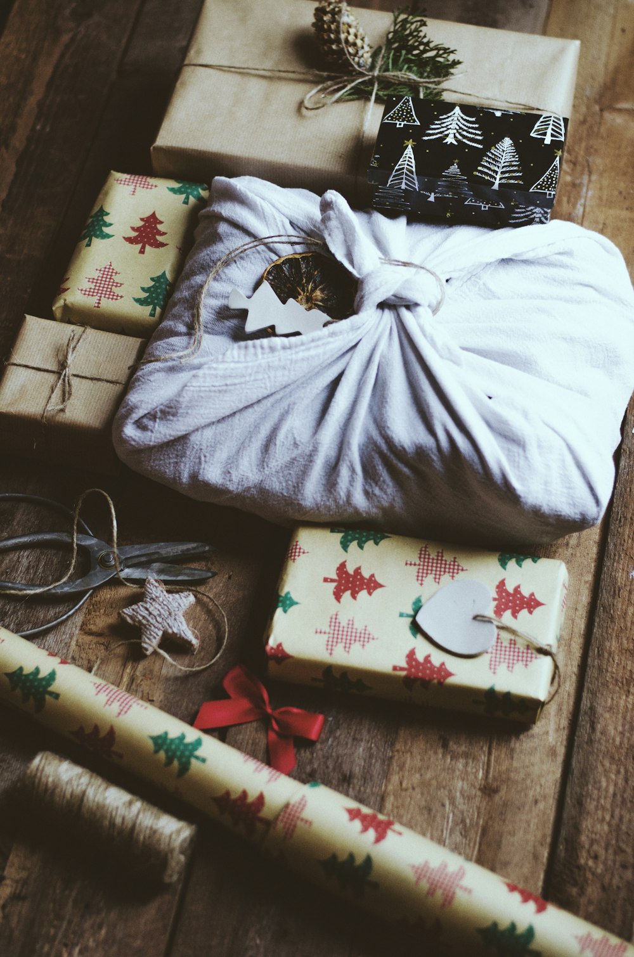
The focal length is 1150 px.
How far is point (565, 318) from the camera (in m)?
0.689
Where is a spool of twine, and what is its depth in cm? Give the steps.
Location: (109, 818)
Edge pixels: (27, 769), (186, 862)
Size in pixels = √((186 - 27)² + (862 - 769)²) = 184 px
Real size ≈ 10.1 cm
Distance = focal length × real size / size in pixels = 1150 × 10.1 / 184 = 63.1 cm
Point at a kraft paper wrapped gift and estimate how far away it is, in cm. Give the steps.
Location: (383, 632)
Edge pixels: (277, 601), (555, 644)
Size in pixels = √((555 - 277)² + (644 - 601)²) = 281 px
Real size ≈ 16.2 cm
Distance = focal length × real size / size in pixels = 1150 × 16.2 / 281 = 66.3 cm
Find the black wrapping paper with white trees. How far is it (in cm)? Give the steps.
Location: (467, 161)
Edge pixels: (373, 156), (559, 168)
Size in pixels = √((559 - 373)² + (168 - 156)²) = 186 px
Real size ≈ 11.6 cm
Distance = focal length × real size / size in pixels = 1150 × 11.6 / 186 = 71.7 cm
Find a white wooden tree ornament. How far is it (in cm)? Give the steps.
Location: (276, 312)
Edge pixels: (229, 300), (323, 326)
Size in pixels = √((323 - 229)² + (326 - 300)²) = 98 px
Real size ≈ 5.7 cm
Distance = focal length × real size / size in pixels = 1150 × 5.7 / 98 = 66.9 cm
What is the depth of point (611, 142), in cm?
83.8
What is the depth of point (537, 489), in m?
0.636
